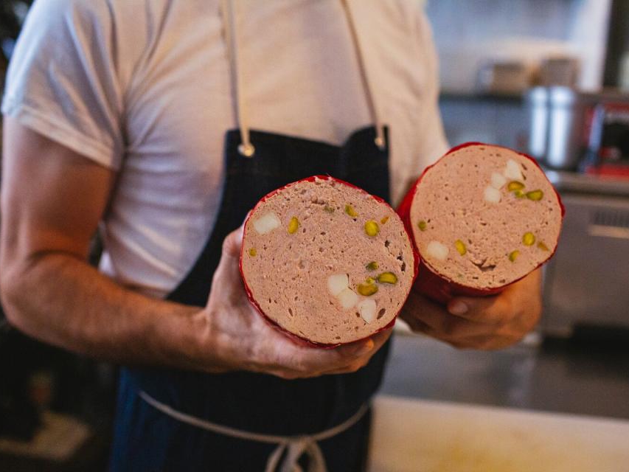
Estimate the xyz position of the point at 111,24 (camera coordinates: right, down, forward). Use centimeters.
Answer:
(-24, -25, 68)

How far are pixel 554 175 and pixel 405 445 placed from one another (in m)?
1.17

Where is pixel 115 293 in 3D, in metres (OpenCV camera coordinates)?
(-0.24, 0.07, 0.71)

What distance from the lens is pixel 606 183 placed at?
1.73m

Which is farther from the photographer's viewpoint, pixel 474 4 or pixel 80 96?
pixel 474 4

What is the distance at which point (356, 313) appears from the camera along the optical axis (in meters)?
0.51

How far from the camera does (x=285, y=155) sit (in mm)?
719

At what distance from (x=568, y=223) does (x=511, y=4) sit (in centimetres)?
149

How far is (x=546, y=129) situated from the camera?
2.15m

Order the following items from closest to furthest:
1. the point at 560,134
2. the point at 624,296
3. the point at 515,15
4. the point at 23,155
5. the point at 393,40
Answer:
the point at 23,155, the point at 393,40, the point at 624,296, the point at 560,134, the point at 515,15

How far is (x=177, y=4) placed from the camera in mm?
722

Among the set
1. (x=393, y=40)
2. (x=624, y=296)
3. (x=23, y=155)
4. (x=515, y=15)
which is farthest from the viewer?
(x=515, y=15)

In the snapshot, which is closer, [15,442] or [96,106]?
[96,106]

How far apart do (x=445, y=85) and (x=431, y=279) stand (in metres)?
2.48

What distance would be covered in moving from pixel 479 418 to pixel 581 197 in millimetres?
954

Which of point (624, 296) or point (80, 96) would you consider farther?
point (624, 296)

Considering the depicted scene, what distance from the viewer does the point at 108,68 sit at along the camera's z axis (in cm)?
69

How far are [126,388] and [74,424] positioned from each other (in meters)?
1.43

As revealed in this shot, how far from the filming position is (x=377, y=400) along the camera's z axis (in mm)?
1083

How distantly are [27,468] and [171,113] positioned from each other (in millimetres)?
1657

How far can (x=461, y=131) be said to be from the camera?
2842mm

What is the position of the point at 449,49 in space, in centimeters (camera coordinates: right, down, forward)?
(65, -90, 281)

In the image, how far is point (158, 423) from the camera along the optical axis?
0.81 m
